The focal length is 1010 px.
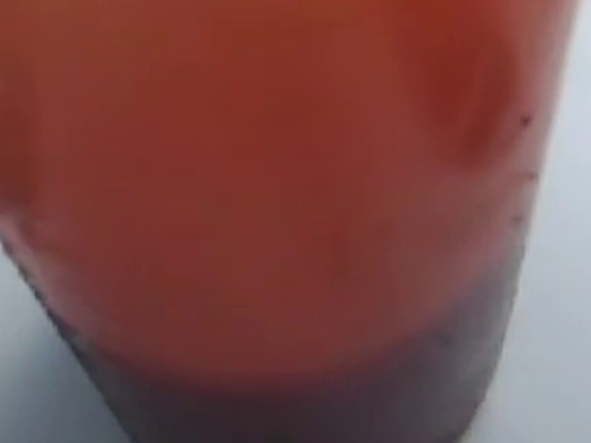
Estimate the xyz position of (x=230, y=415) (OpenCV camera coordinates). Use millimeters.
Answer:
(-7, 21, 117)

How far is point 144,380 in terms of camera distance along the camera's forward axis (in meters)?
0.11

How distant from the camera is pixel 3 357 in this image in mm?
172

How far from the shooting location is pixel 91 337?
107mm

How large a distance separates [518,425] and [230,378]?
69 mm

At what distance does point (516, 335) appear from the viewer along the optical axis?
168mm

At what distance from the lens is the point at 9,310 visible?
0.18 m

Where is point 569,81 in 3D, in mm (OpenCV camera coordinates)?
(52, -27, 191)

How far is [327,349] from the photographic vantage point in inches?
4.09

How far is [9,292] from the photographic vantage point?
0.18 m

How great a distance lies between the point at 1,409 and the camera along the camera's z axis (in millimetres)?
168

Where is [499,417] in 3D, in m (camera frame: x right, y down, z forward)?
(0.031, 0.030, 0.162)

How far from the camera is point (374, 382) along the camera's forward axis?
0.383ft
